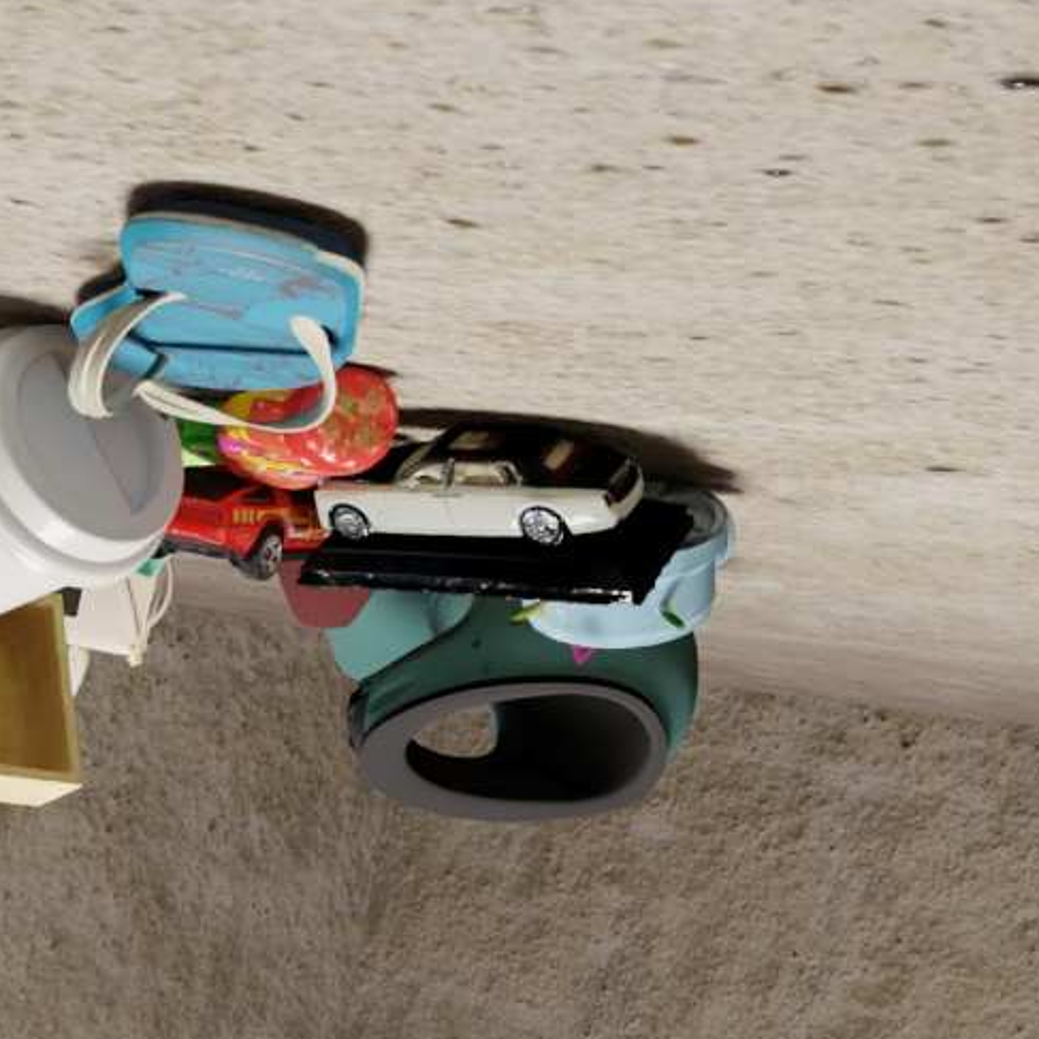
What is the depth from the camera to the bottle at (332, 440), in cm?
95.7
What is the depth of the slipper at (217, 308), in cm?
77.3
